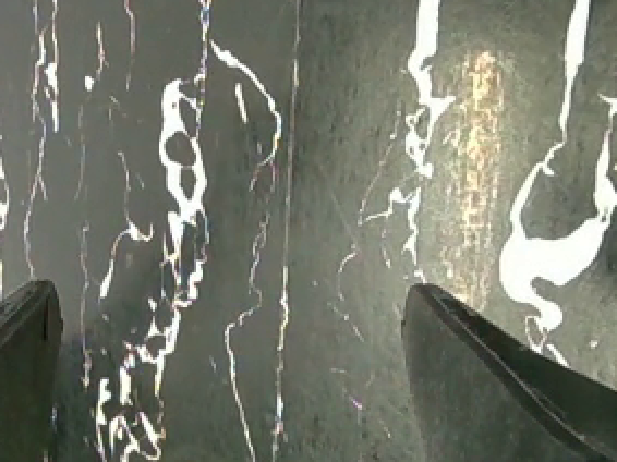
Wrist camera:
From the camera's viewpoint, the closer of the point at [524, 118] and the point at [404, 190] is the point at [524, 118].
From the camera's viewpoint, the closer of the point at [66, 308] and the point at [480, 14] is the point at [480, 14].
From the camera's viewpoint, the closer of the point at [336, 249] and the point at [469, 242] is the point at [469, 242].
As the crow flies, the point at [524, 118] to the point at [404, 190] is 3.5 centimetres.
The point at [66, 308] lies at a distance from the point at [44, 269] of about 2.3 centimetres.
From the viewpoint of this photo, the point at [44, 269] is 35.3 centimetres away.
Straight-line distance, the point at [469, 242] to the point at [336, 249]: 4.2 centimetres.
